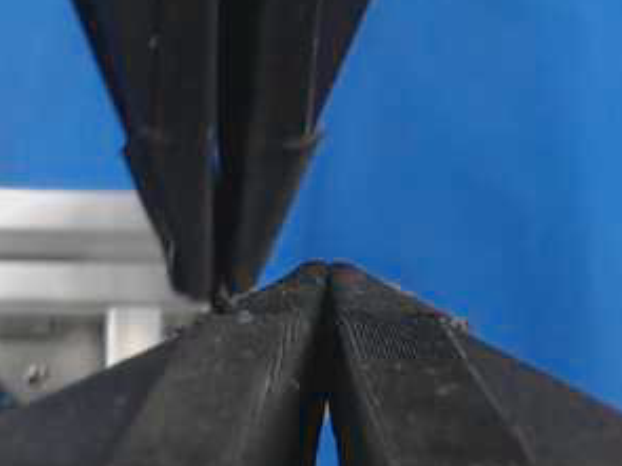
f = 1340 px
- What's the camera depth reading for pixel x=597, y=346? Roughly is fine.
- Approximately 12 inches
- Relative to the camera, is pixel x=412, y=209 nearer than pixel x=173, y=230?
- No
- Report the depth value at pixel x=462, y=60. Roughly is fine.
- Approximately 14 inches
